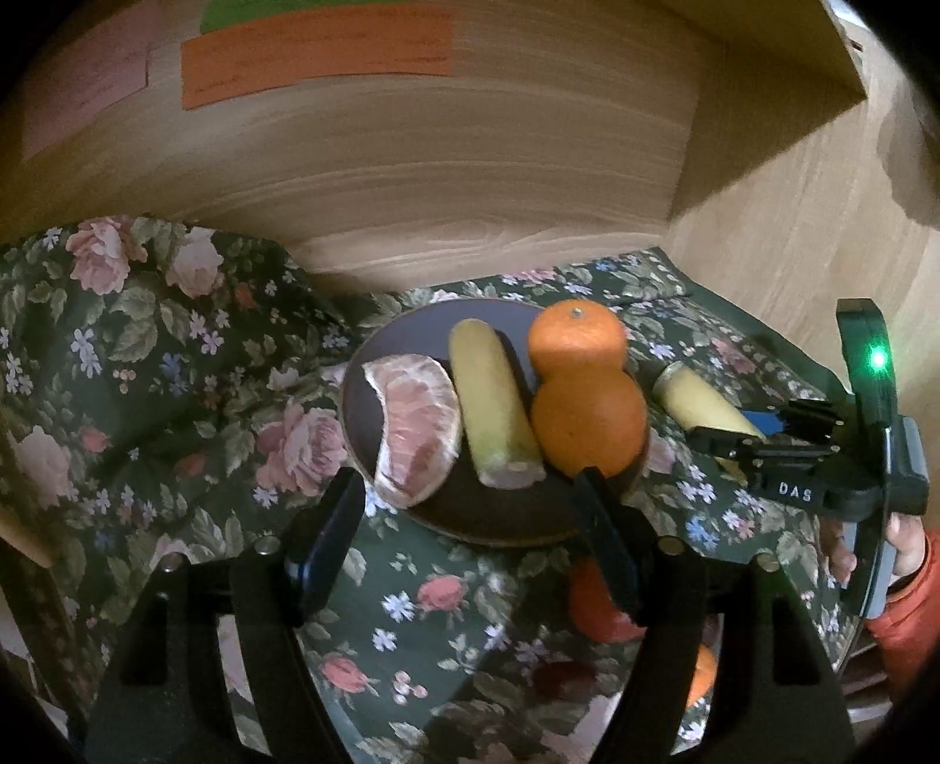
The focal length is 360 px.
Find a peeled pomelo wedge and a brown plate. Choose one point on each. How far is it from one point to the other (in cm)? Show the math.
Peeled pomelo wedge: at (419, 449), depth ≈ 17.2 cm
Brown plate: at (536, 515), depth ≈ 17.2 cm
Difference across the image ≈ 6.8 cm
Depth difference = 17.2 − 17.2 = 0.0 cm
Straight-line distance = √(difference across the image² + depth difference²) = √(6.8² + 0.0²) = 6.8 cm
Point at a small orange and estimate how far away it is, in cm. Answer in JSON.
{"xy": [576, 332], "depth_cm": 21.0}
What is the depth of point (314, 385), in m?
0.228
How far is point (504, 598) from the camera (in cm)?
14.9
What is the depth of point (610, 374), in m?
0.169
